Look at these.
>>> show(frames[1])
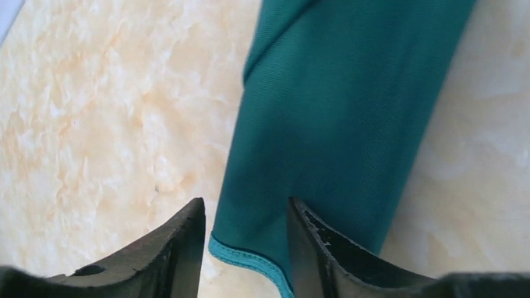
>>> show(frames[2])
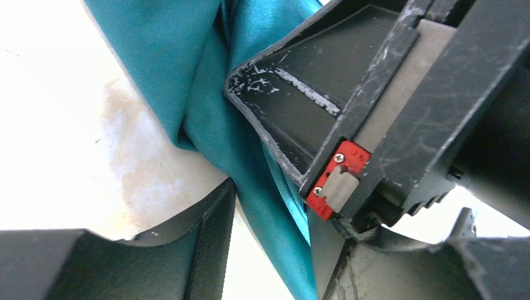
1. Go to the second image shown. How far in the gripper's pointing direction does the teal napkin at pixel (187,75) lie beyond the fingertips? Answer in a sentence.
The forward distance from the fingertips along the gripper's pointing direction to the teal napkin at pixel (187,75) is 2.5 centimeters.
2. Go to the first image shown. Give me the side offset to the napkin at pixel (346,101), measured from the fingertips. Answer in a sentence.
For the fingers to line up with the napkin at pixel (346,101), the hand should shift 3.8 centimeters right.
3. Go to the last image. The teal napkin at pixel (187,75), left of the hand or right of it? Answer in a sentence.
Relative to my fingers, the teal napkin at pixel (187,75) is on my left.
